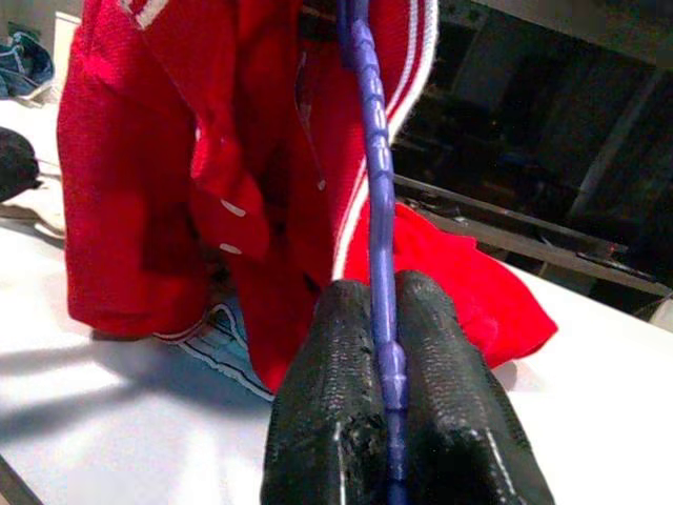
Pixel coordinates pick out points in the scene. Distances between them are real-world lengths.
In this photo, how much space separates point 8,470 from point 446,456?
0.619 feet

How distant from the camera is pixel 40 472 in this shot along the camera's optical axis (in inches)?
6.43

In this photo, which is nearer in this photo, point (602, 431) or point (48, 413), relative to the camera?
point (48, 413)

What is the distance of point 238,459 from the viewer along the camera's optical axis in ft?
0.634

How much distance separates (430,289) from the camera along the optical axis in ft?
0.265

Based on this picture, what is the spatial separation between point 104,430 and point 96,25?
0.166 metres

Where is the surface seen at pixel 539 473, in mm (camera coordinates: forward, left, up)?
(55, -26, -29)

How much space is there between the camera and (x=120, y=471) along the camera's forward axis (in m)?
0.171

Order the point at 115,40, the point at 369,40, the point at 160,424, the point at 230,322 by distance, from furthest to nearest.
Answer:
the point at 230,322 > the point at 160,424 > the point at 115,40 > the point at 369,40

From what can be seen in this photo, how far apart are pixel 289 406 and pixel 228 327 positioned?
0.221m

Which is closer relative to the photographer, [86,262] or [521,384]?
[86,262]

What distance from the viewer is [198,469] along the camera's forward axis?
182mm

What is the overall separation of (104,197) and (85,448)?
0.107 metres

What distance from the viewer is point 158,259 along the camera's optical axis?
21.9cm

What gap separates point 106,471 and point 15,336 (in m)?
0.103

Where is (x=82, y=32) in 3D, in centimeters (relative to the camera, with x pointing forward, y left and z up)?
(15.6, 9.5, 8.0)

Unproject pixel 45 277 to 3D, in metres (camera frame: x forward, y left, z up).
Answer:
(0.273, 0.190, -0.019)

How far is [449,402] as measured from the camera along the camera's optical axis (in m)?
0.058

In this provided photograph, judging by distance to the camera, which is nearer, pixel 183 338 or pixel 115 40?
pixel 115 40

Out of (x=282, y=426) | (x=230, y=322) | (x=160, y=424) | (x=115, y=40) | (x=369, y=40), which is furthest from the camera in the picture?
(x=230, y=322)

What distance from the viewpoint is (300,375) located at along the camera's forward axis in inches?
2.54

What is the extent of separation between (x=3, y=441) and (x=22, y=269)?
137 millimetres

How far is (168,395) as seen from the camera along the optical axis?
0.217m
